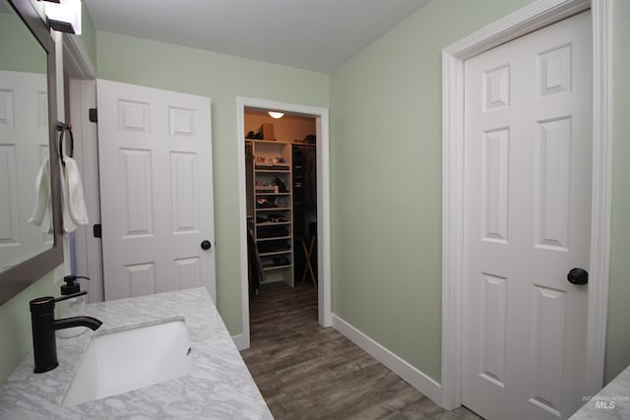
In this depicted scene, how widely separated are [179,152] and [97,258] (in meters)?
0.90

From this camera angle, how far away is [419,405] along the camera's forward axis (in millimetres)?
1752

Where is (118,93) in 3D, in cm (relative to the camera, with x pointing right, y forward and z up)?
(-132, 190, 78)

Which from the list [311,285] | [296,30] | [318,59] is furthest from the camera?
[311,285]

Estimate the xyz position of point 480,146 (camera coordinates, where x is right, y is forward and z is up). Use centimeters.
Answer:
(92, 158, 36)

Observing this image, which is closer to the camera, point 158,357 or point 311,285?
point 158,357

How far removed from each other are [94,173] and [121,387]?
1.54m

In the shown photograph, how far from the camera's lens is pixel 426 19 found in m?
1.76

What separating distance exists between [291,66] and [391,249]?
1.86m

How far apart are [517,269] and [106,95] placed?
2.66 m

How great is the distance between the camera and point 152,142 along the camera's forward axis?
79.0 inches

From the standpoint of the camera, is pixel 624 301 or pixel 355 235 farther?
pixel 355 235

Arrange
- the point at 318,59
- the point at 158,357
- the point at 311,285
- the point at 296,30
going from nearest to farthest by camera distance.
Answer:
the point at 158,357, the point at 296,30, the point at 318,59, the point at 311,285

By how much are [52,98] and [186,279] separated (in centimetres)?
146

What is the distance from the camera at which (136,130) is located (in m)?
1.96

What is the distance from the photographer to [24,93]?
819mm

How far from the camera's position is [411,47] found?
187 cm

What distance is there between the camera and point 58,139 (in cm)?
110

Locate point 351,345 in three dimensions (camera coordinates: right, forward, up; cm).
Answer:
(33, 250, -120)

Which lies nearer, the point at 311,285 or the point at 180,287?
the point at 180,287

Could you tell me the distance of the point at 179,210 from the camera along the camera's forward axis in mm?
2113

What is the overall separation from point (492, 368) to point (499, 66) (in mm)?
1627

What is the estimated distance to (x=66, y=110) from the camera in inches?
71.7
